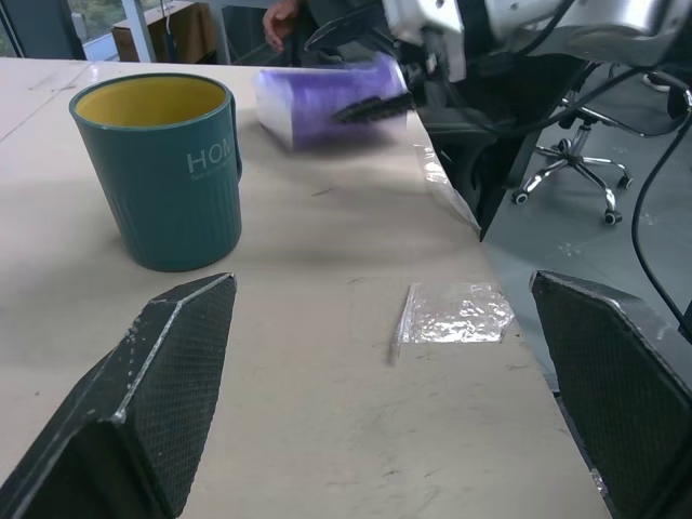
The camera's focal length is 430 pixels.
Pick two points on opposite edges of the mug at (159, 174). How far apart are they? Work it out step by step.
Actual size ≈ 12.2 cm
Edge pixels: (148, 74), (170, 272)
Apparent size = √((170 - 148)² + (272 - 74)²) = 199 px
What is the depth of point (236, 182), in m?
0.272
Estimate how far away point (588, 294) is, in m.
0.078
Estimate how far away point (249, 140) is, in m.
0.393
